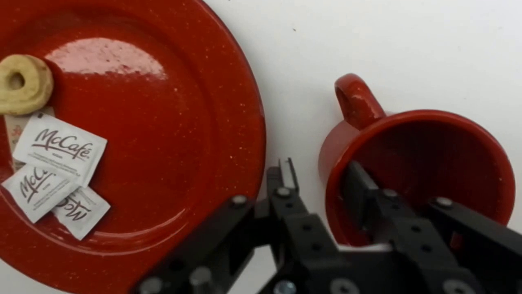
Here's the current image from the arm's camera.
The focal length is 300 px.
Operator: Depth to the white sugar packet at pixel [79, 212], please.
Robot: 250mm.
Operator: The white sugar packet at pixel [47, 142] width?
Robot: 40mm.
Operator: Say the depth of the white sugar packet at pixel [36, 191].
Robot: 245mm.
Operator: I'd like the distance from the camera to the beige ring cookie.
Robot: 221mm.
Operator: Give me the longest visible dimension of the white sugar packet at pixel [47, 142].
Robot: 64mm.
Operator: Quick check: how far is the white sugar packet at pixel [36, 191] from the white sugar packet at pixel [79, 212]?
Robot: 37mm.
